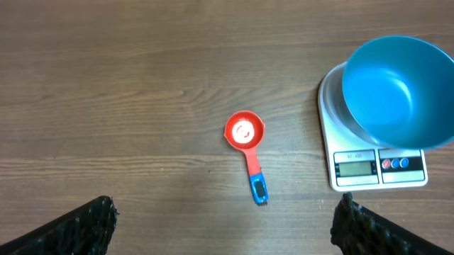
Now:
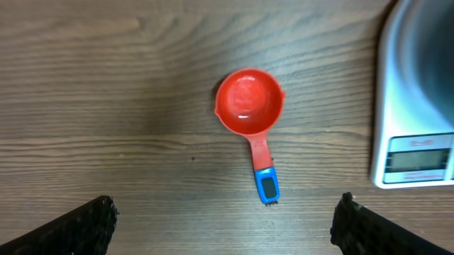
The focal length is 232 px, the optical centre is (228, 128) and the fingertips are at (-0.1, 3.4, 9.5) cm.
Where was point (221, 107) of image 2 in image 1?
[228, 133]
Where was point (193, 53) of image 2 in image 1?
[212, 107]
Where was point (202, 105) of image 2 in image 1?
[216, 137]
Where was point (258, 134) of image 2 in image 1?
[251, 149]
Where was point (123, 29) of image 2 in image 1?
[174, 95]
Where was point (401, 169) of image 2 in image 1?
[346, 175]
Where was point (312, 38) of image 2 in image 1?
[279, 100]
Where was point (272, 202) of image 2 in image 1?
[263, 202]
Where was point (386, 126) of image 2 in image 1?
[329, 145]
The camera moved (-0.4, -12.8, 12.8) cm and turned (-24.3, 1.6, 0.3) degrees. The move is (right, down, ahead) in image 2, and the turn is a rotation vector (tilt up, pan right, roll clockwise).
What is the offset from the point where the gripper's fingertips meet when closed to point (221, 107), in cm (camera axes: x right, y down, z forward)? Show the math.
Match in image 1: (228, 133)
Lens distortion: small
Without the rotation = (228, 133) rotated by (24.3, -1.6, -0.3) degrees = (221, 29)
Disparity in y = 29 − 107 = -78 px
Pixels from centre = 29 − 128 = -99 px
Depth = (focal length × move down − pixels from centre × move ahead) ÷ disparity = (232 × (-12.8) − (-99) × 12.8) ÷ (-78) = (-2969.6 − (-1267.2)) ÷ (-78) = -1702.4 ÷ (-78) = 21.8 cm
Right of the camera = (x − centre x) × depth ÷ focal length = (221 − 228) × 21.8 ÷ 232 = -0.7 cm
Down from the camera = (y − centre y) × depth ÷ focal length = (107 − 128) × 21.8 ÷ 232 = -2.0 cm
Offset = (right, down, depth) − fingertips = (-0.7, -2.0, 21.8) − (-0.1, 3.4, 9.5) = (-0.6, -5.4, 12.3) cm
Between the fingers? no
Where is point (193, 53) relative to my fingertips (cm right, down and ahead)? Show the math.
Match in image 1: (212, 107)
Lens distortion: small
Without the rotation = (212, 107) rotated by (24.3, -1.6, -0.3) degrees = (202, -3)
Disparity in y = -3 − 53 = -56 px
Pixels from centre = -3 − 128 = -131 px
Depth = (focal length × move down − pixels from centre × move ahead) ÷ disparity = (232 × (-12.8) − (-131) × 12.8) ÷ (-56) = (-2969.6 − (-1676.8)) ÷ (-56) = -1292.8 ÷ (-56) = 23.1 cm
Right of the camera = (x − centre x) × depth ÷ focal length = (193 − 228) × 23.1 ÷ 232 = -3.5 cm
Down from the camera = (y − centre y) × depth ÷ focal length = (53 − 128) × 23.1 ÷ 232 = -7.5 cm
Offset = (right, down, depth) − fingertips = (-3.5, -7.5, 23.1) − (-0.1, 3.4, 9.5) = (-3.4, -10.9, 13.6) cm
Between the fingers? no
